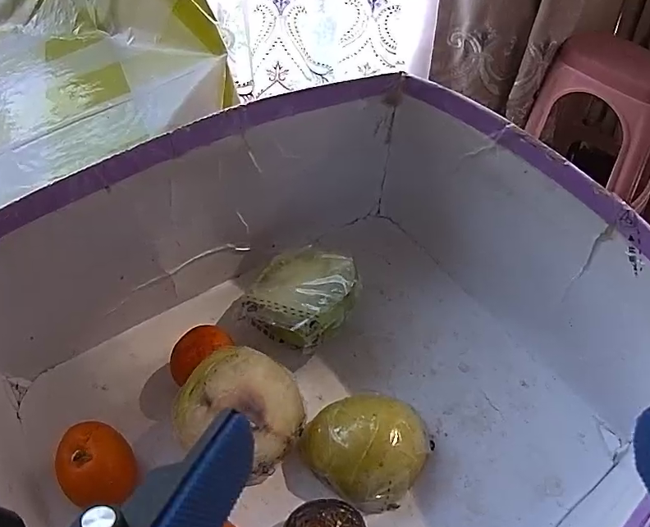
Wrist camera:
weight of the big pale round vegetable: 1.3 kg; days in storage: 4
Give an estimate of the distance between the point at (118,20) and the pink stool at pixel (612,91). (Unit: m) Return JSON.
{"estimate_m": 0.938}
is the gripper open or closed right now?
it looks open
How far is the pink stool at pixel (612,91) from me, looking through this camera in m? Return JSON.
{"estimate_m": 0.878}
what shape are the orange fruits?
they're round, like little balls.
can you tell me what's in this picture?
a white box with purple edges holds some round fruits or vegetables, a couple of them in clear plastic wrap, with part of a blue-tipped gripper in front and a curtain and a pink stool behind.
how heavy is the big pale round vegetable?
1.3 kg
